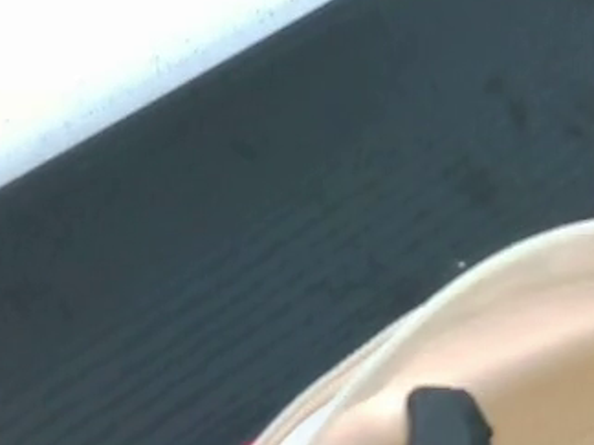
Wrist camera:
- Depth estimate for the spot at (182, 253), please.
A) 62.4 cm B) 30.5 cm
- B)
- I need to know: is the spot at (241, 33) over 59 cm from the camera?
A) No B) Yes
- A)
- distance camera the spot at (437, 65)
A) 22.1 cm B) 33.0 cm
- B)
- So how far away from us is the spot at (387, 304) in this picture?
A) 7.5 cm B) 3.7 cm C) 30.0 cm D) 14.9 cm
- C)
- Taking 10 cm as the threshold, is the spot at (281, 308) beyond it from the camera?
A) Yes B) No
- A)
- What's the distance from my viewpoint to the spot at (99, 171)?
A) 31.7 cm B) 14.8 cm
- A)
